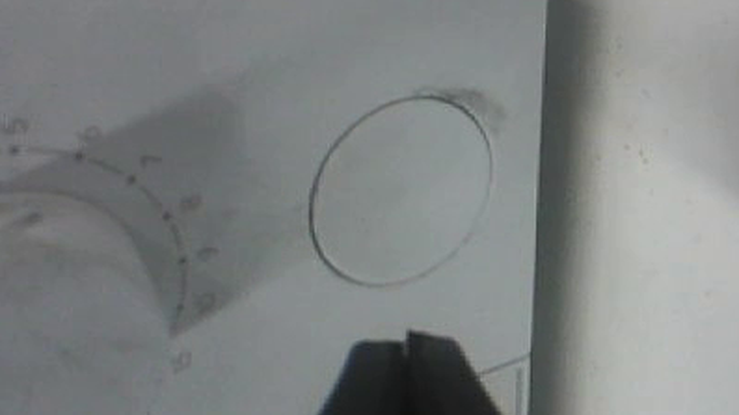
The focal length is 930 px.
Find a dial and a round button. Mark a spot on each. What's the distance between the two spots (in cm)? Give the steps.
Dial: pixel (8, 334), depth ≈ 11.8 cm
Round button: pixel (403, 188), depth ≈ 15.8 cm
Offset across the image ≈ 5.3 cm
Depth offset = 15.8 − 11.8 = 4.0 cm
Distance = √(offset across the image² + depth offset²) = √(5.3² + 4.0²) = 6.6 cm
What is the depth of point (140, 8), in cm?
12.7
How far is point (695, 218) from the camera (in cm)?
16.3
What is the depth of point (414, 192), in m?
0.16
